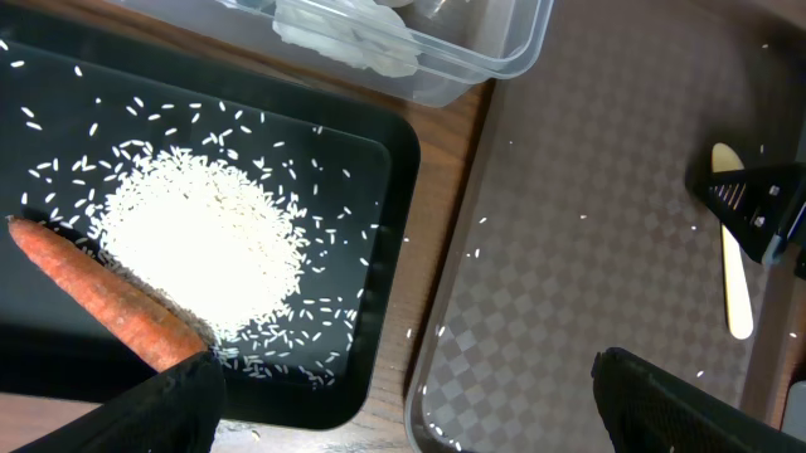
### Do you need to move left to be aligned with the black tray at column 68, row 363? Write 1 for yes and 0 for no.
1

### I need the approach-axis distance from the fingertips to the black tray at column 68, row 363. I need it in cm. Say it as you would aloud.
ten centimetres

